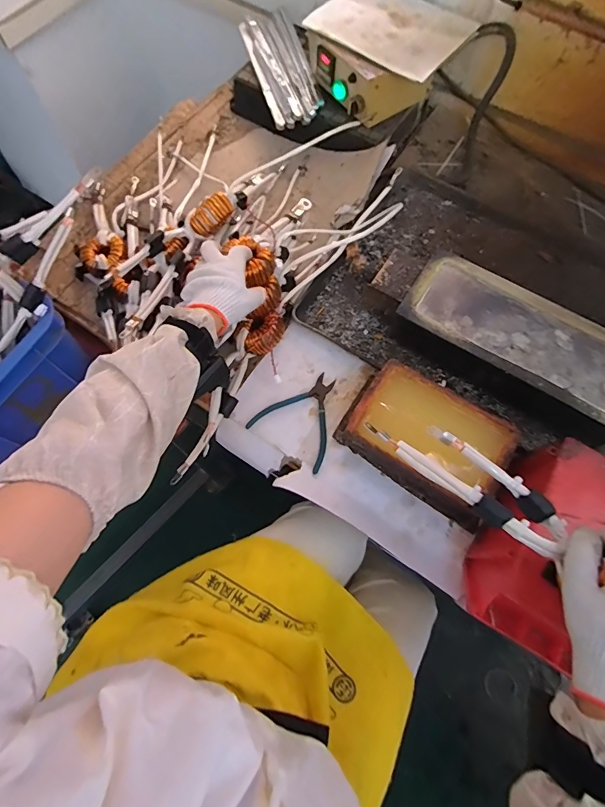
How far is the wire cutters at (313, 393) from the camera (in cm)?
60.2
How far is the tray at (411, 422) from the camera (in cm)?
55.9
